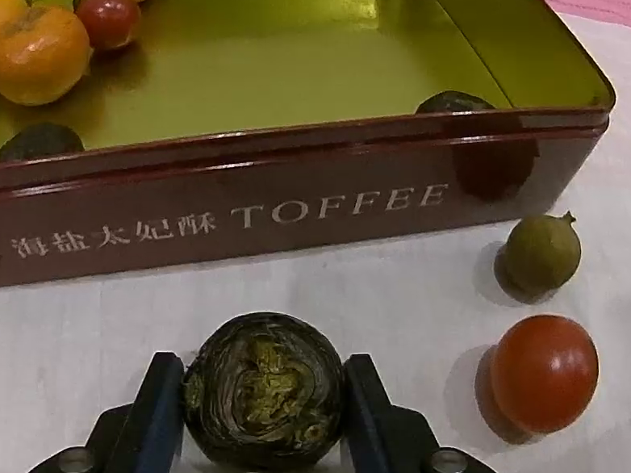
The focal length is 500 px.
A sideways reach starts at the dark fruit located at (264, 384) and ends at the small red fruit located at (111, 16). Which image direction is that, right or left?
Left.
Moving a pointer leftward across the image, is the dark fruit located at (264, 384) reached after the small red fruit located at (111, 16)?
No.
Were both items moved onto the same ray from the camera without changing their distances, which would be the occluder, the dark fruit located at (264, 384) or the small red fruit located at (111, 16)?
The dark fruit.
